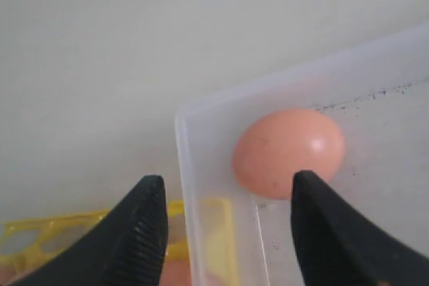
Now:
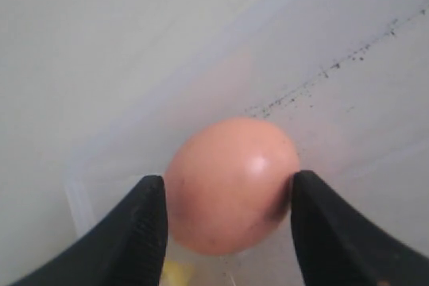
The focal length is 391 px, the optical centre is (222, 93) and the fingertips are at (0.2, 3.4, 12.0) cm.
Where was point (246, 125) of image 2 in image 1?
[308, 117]
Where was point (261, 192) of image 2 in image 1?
[315, 163]
